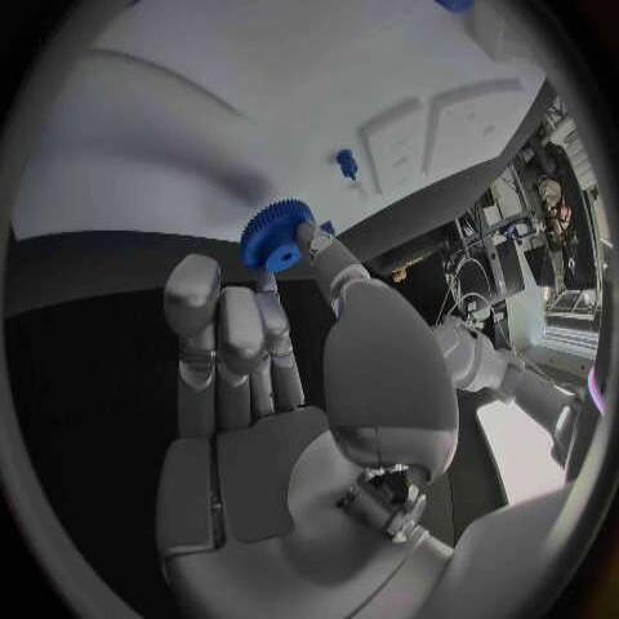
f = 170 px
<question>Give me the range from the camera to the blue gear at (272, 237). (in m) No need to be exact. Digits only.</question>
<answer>0.12</answer>
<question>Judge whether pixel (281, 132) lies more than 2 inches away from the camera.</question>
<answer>Yep.</answer>
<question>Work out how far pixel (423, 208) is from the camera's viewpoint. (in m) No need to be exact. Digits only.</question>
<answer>0.30</answer>
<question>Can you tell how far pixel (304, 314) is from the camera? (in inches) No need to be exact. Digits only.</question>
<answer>44</answer>
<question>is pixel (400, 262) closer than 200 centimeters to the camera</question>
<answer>Yep.</answer>
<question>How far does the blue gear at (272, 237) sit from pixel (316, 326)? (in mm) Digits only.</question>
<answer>1097</answer>
